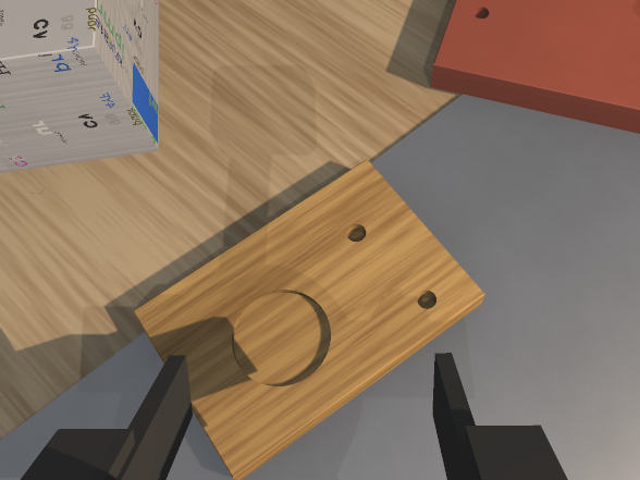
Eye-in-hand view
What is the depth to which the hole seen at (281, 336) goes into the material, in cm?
0.3
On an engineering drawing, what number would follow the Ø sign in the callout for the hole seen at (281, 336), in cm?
3.4
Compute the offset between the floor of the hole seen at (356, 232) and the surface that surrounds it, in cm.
0.6
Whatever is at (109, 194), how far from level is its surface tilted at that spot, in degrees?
0
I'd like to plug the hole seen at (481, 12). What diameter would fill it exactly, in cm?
0.6
